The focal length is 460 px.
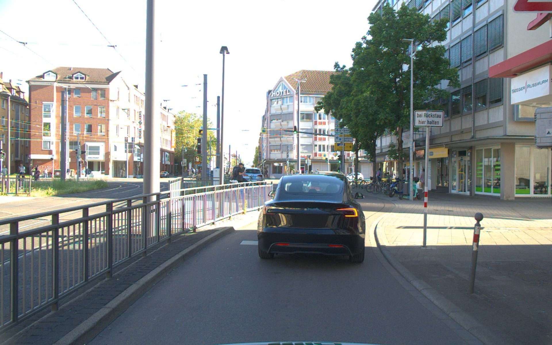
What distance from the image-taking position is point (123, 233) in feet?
20.9

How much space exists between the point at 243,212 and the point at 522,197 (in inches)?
721

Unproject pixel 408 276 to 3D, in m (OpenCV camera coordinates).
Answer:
(1.91, 1.51, 6.88)

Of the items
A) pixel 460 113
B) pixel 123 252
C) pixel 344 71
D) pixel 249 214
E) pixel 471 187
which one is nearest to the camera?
pixel 123 252

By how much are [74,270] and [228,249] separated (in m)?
4.16

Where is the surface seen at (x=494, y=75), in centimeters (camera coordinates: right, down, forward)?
(436, -183, 943)

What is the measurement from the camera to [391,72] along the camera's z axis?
28464mm

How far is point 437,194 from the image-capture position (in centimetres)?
3029

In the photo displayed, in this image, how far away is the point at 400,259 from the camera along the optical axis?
26.7 feet

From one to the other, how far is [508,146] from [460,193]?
5958mm

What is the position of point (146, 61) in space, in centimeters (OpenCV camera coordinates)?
(-279, -214, 967)

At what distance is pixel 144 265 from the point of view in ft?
22.2

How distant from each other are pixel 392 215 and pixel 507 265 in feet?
27.5

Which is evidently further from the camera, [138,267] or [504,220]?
[504,220]

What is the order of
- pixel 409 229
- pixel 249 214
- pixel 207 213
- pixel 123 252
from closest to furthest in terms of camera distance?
pixel 123 252, pixel 207 213, pixel 409 229, pixel 249 214

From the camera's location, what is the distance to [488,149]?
29.3 m

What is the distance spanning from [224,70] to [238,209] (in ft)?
12.5

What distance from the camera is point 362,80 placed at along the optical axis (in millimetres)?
31801

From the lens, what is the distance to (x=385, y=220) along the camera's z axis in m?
14.5

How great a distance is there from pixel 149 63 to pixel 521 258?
314 inches

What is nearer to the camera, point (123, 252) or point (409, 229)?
point (123, 252)

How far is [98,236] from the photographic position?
220 inches

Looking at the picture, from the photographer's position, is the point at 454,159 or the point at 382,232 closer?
the point at 382,232
